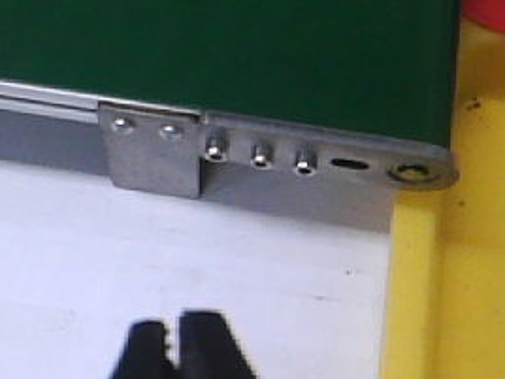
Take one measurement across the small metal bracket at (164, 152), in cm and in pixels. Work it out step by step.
Actual size ≈ 3.2 cm
Edge pixels: (106, 145), (198, 156)
Apparent size = √((198 − 106)² + (156 − 145)²) = 93 px
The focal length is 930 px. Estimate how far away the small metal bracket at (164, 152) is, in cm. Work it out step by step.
Depth = focal length × actual size ÷ apparent size = 930 × 3.2 ÷ 93 = 32.0 cm
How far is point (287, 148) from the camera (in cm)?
28.8
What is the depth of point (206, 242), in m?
0.342
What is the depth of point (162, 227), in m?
0.345
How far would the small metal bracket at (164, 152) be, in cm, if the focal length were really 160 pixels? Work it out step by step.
Depth = focal length × actual size ÷ apparent size = 160 × 3.2 ÷ 93 = 5.5 cm
